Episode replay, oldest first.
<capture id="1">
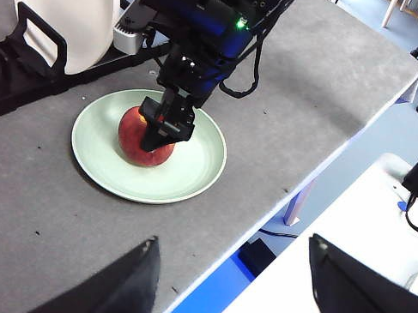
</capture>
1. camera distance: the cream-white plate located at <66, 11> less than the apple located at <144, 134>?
No.
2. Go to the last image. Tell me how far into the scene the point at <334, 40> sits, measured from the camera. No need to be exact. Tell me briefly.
That's 881 millimetres.
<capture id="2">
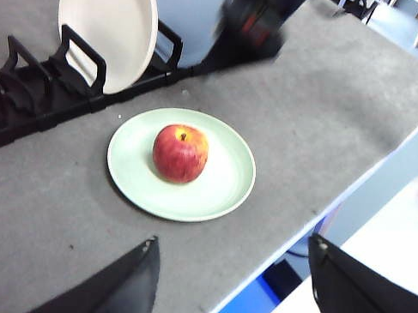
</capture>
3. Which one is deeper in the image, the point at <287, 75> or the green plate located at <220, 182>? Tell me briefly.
The point at <287, 75>, it's more distant.
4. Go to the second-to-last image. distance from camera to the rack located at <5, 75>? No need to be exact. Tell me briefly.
I'd say 504 millimetres.
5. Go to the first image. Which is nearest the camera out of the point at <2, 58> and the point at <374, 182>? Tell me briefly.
It looks like the point at <2, 58> is nearer.
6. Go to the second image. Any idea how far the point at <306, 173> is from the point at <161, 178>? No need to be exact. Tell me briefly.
I'd say 225 millimetres.
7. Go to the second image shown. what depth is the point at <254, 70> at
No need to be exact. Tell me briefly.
Maybe 754 millimetres.
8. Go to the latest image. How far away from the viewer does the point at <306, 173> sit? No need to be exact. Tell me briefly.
Roughly 597 millimetres from the viewpoint.
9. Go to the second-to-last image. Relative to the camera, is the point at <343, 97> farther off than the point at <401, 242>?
Yes.
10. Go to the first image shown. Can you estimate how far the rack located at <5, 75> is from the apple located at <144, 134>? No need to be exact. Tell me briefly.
They're about 192 millimetres apart.
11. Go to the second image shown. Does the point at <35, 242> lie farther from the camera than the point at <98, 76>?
No.
